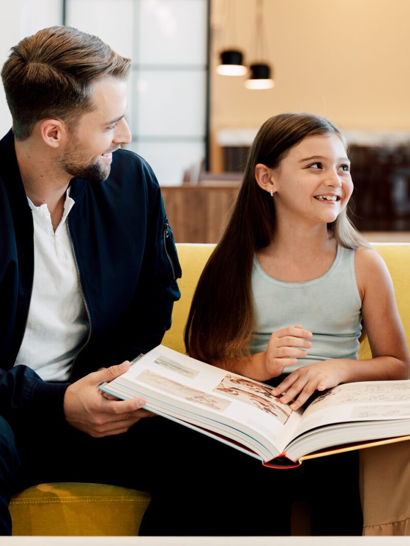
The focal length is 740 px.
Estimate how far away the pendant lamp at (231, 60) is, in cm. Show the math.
Endpoints: (216, 69), (246, 69)
Actual size ≈ 31.1 cm
Size in the image = 246 - 216 = 30 px
Distance from the camera = focal length × actual size / size in the image = 740 × 31.1 / 30 = 767.1 cm
